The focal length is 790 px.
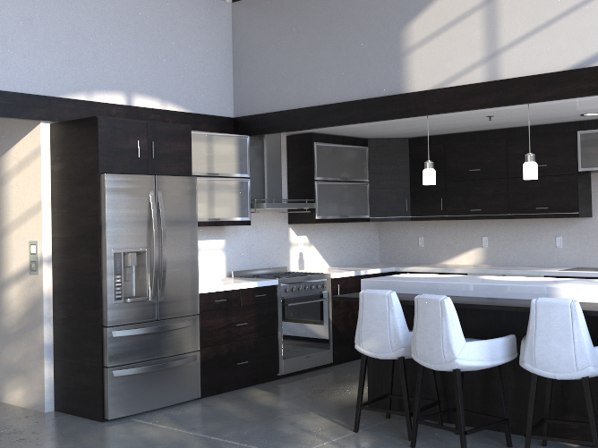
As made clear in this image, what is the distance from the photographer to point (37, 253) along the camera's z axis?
6120 millimetres

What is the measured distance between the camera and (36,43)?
6039mm

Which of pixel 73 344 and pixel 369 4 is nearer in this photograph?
pixel 73 344

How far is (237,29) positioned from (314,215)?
6.40ft

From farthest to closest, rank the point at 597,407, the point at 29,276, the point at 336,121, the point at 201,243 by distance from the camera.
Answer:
the point at 201,243 > the point at 336,121 > the point at 29,276 > the point at 597,407

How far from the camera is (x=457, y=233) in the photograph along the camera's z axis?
28.3 ft

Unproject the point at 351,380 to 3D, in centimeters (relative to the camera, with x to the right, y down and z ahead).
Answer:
(46, 136, 693)

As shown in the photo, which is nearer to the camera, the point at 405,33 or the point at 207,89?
the point at 405,33

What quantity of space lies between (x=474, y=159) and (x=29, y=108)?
4361 mm

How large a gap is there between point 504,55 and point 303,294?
2.86 meters

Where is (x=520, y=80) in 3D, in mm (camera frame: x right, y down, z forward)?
(1579, -1021, 5574)

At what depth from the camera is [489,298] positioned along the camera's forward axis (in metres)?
5.13

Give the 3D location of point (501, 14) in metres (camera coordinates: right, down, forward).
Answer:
(1.48, -1.53, 5.69)

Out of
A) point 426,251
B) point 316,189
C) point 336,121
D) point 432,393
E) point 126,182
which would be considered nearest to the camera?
point 432,393

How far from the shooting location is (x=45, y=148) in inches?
240

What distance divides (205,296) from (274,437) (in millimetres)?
1576

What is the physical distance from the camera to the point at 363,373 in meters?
5.24

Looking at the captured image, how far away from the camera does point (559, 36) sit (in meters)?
5.40

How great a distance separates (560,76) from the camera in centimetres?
538

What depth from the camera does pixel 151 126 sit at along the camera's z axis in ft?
19.9

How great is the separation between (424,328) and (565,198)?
337cm

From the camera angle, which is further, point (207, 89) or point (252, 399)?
point (207, 89)

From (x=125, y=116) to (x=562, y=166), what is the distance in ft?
13.3
